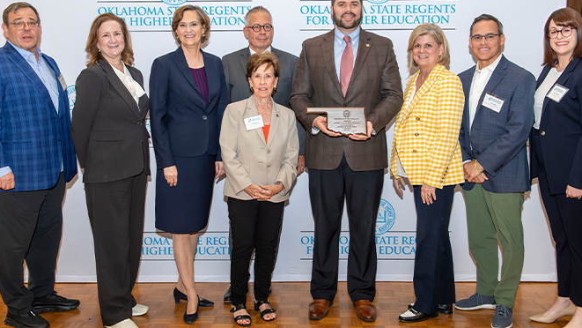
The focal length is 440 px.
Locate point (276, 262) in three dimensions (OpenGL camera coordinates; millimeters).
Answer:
(-128, -888, -4015)

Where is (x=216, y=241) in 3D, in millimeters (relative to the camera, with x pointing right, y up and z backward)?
(-684, -703, -4051)

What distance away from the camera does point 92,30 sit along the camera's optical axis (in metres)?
2.80

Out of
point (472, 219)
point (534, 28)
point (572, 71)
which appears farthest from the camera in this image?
point (534, 28)

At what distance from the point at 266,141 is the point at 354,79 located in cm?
72

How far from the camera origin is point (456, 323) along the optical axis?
9.91 feet

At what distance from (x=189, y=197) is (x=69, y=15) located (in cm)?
214

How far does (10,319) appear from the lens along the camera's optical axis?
9.98ft

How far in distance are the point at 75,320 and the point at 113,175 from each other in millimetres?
1169

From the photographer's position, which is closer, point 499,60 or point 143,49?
point 499,60

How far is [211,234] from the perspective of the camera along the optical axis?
4046 millimetres

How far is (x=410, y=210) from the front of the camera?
4.01 metres

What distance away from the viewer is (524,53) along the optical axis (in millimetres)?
3827

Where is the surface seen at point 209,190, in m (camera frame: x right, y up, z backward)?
(-0.58, -0.19, -3.15)

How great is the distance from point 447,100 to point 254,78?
123 centimetres

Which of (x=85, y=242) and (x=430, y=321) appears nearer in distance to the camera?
(x=430, y=321)

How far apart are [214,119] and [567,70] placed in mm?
2315

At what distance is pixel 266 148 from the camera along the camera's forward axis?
288cm

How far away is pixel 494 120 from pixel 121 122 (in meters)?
2.42

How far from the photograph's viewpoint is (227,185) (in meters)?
2.94

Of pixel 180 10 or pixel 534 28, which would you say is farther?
pixel 534 28

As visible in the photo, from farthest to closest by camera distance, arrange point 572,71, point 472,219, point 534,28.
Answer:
point 534,28
point 472,219
point 572,71

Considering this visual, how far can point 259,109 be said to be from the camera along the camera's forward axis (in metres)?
2.95
